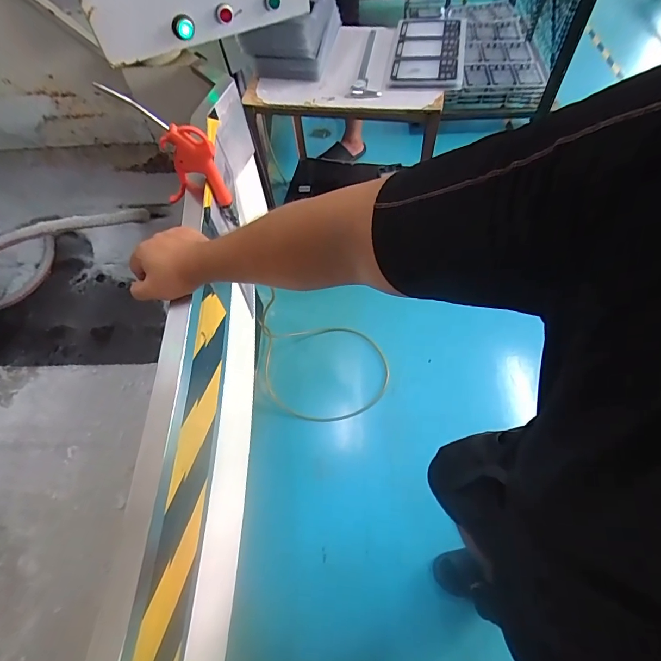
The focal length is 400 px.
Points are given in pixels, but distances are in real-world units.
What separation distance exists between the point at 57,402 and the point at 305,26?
1.109 metres

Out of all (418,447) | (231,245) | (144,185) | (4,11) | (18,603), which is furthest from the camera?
(418,447)

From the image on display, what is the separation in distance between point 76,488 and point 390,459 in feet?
2.932

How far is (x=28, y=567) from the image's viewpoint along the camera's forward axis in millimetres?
536

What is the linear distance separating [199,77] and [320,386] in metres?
1.518

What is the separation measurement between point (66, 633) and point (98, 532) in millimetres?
111

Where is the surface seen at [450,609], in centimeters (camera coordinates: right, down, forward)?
(33.0, 76.4, 110.1)

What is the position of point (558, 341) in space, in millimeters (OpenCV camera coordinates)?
(173, 8, 305)

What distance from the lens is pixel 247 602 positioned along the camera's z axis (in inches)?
41.89

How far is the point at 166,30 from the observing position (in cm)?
72.5

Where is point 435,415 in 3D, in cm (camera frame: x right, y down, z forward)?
(31.8, 25.7, 121.4)

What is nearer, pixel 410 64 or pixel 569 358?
pixel 569 358

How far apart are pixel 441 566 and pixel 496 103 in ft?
6.630

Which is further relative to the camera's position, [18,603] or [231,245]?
[18,603]

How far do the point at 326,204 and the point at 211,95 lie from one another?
1.883 feet

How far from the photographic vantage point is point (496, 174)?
23.8 cm

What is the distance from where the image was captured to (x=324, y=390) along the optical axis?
2070 mm

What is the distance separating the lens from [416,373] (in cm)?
118.0

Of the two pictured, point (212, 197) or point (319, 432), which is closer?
point (212, 197)

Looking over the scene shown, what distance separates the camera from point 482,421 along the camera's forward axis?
119.2 cm

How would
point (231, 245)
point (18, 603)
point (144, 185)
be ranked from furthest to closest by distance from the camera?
point (144, 185) > point (18, 603) > point (231, 245)

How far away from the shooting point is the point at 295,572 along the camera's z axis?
1132 mm

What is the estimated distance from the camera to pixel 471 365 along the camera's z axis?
114.0cm
